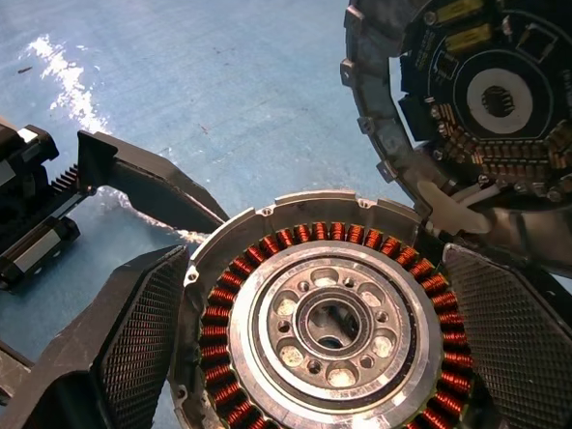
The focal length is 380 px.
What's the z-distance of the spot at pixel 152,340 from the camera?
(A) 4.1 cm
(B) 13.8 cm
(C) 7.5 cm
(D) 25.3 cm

C

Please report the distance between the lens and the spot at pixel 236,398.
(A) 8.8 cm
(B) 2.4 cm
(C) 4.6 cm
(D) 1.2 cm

A

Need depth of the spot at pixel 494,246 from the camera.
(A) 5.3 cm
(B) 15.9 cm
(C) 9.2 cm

C

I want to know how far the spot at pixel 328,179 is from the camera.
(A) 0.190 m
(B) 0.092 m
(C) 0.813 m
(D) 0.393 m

A

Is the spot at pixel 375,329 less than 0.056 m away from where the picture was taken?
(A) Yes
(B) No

B

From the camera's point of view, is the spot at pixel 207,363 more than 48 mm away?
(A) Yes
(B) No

A

